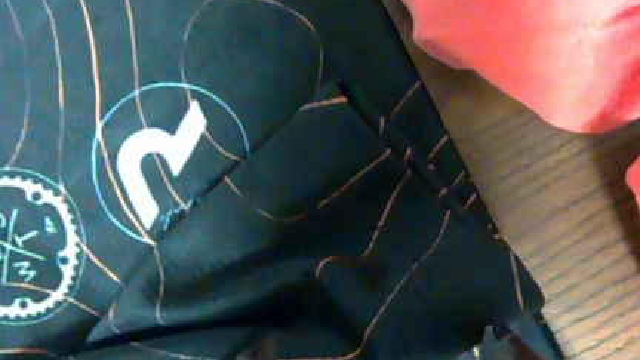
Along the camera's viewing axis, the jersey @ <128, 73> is 138 millimeters out.
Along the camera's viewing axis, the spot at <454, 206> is 121 millimeters out.
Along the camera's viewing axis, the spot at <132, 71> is 137 millimeters out.
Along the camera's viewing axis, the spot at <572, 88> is 111 millimeters out.
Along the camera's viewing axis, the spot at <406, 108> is 125 millimeters out.
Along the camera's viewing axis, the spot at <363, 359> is 119 millimeters out.
